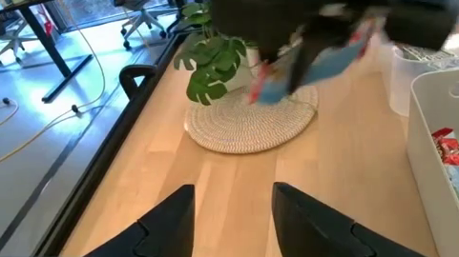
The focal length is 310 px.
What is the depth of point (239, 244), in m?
0.309
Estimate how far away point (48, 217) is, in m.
1.656
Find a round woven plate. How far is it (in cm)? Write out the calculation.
Pixel: (231, 127)
Opposite edges: (185, 121), (311, 119)
Size in pixels = sqrt((311 - 185)**2 + (121 - 119)**2) = 126 px
True size ~ 17.9 cm
Distance = focal length * true size / size in pixels = 310 * 17.9 / 126 = 44.0 cm
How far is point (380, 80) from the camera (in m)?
0.428
